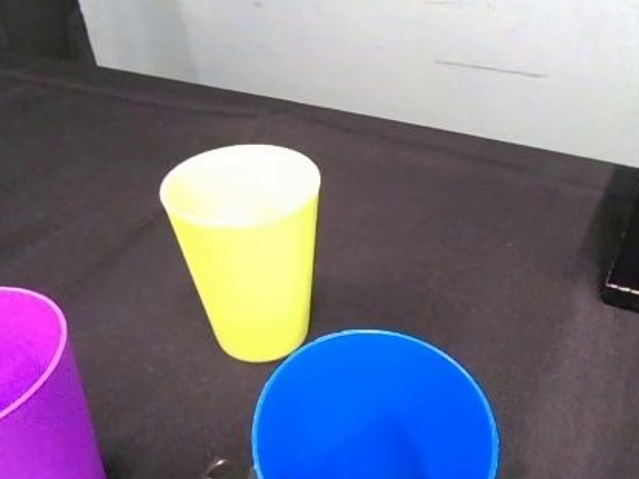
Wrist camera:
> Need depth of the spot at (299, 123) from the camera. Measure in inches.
About 18.8 inches.
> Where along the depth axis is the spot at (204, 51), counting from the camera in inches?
About 35.0 inches.
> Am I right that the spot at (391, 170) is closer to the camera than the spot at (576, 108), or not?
Yes.
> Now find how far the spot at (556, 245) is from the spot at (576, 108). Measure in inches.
About 14.9 inches.
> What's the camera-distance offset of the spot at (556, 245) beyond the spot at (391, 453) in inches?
About 6.3 inches.
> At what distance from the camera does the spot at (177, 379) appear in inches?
About 10.6 inches.
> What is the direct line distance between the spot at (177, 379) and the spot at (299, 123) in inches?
About 10.3 inches.
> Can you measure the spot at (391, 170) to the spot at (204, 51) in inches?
About 22.3 inches.
